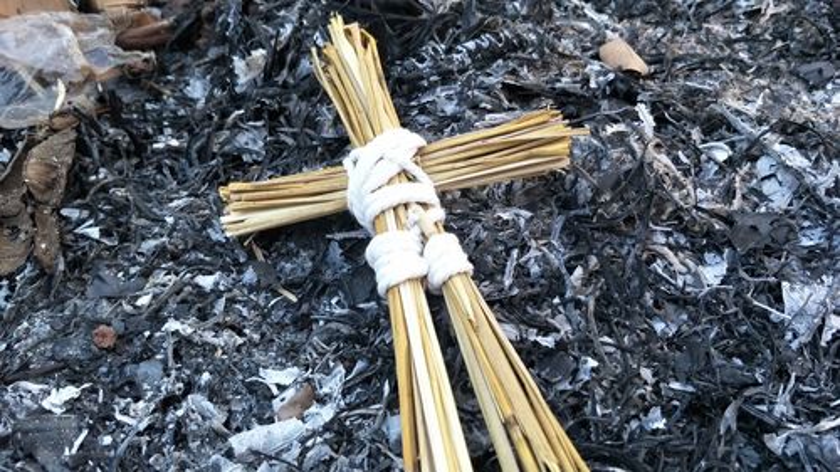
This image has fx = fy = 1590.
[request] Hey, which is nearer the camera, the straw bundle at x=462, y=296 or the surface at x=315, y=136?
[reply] The straw bundle at x=462, y=296.
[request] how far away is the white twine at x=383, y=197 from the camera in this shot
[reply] About 59.8 centimetres.
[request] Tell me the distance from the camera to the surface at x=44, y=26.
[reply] About 74.6 centimetres.
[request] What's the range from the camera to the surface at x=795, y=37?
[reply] About 74.7 centimetres.
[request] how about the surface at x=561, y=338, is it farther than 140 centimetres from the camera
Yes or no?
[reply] No.
